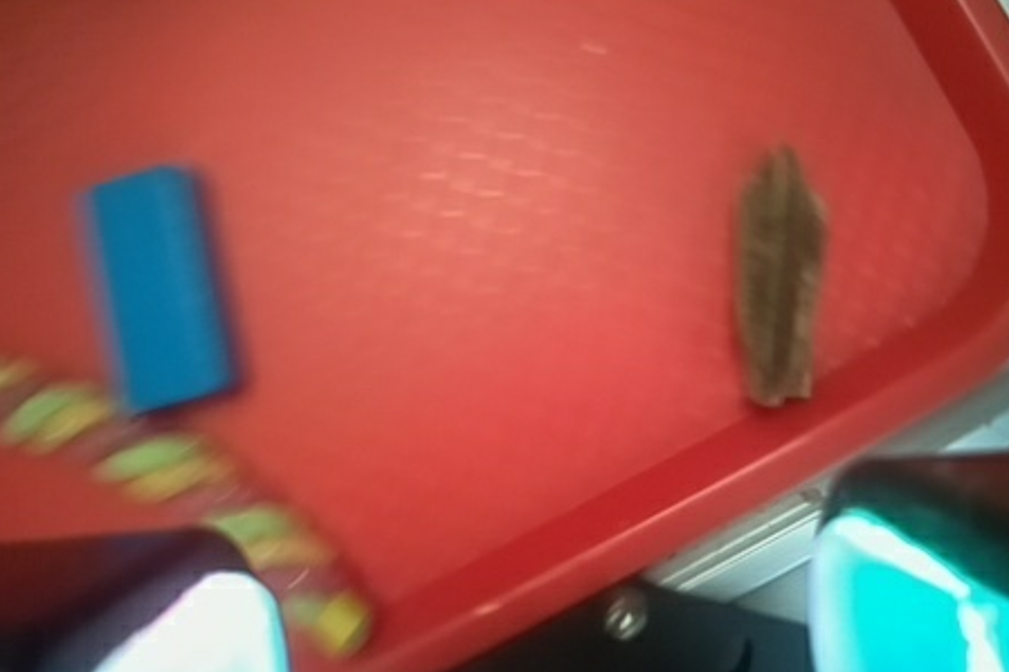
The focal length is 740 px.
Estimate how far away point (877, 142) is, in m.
0.203
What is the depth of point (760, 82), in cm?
20.6
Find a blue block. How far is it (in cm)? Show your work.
Location: (162, 311)
Endpoints: (132, 175), (182, 401)
Size in the image = √((182 - 132)² + (401 - 175)²) = 231 px
Physical size ≈ 6.2 cm
Distance from the camera = focal length × physical size / size in the image = 740 × 6.2 / 231 = 19.9 cm
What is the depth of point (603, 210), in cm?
20.5
